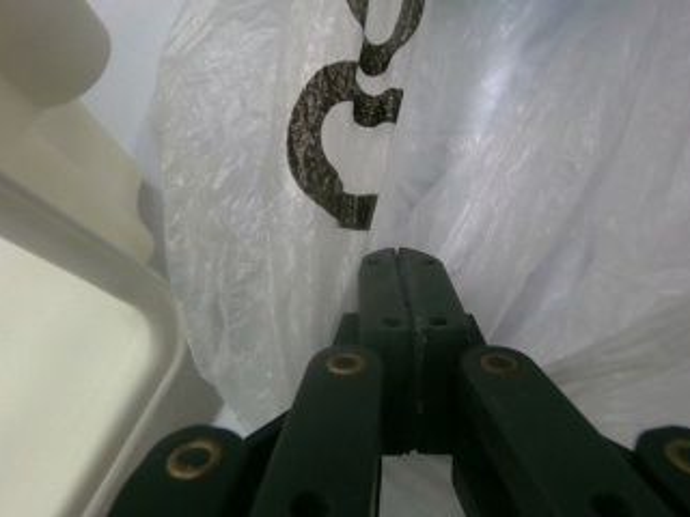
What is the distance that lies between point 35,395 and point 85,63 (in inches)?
3.53

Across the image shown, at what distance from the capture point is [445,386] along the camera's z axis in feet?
0.253

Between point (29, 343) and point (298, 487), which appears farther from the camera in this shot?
point (29, 343)

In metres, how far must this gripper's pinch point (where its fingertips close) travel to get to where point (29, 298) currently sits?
0.096

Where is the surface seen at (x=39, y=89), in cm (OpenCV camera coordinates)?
(-4.3, -2.4, 6.5)

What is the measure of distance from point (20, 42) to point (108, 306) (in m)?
0.076

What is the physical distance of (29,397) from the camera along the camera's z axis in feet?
0.387

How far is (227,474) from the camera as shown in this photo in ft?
0.181

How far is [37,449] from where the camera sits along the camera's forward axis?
114 millimetres

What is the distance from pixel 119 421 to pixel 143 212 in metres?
0.053

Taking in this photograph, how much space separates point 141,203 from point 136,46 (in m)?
0.063

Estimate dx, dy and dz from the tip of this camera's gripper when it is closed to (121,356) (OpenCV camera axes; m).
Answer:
(-0.067, 0.017, 0.005)

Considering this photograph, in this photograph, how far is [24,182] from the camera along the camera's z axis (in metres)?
0.066

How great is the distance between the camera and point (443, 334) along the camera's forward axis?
0.078 metres

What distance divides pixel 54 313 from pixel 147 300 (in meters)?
0.057

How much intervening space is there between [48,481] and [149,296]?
0.065 meters

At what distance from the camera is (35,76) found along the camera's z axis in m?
0.064

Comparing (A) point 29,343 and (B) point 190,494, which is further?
(A) point 29,343

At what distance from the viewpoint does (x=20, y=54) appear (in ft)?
0.200

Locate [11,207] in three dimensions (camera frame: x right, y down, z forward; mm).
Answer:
(-44, -7, 62)

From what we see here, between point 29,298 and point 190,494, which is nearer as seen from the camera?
point 190,494

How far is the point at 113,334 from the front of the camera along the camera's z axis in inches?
4.72

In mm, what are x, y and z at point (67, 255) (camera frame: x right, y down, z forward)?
(-42, 0, 72)
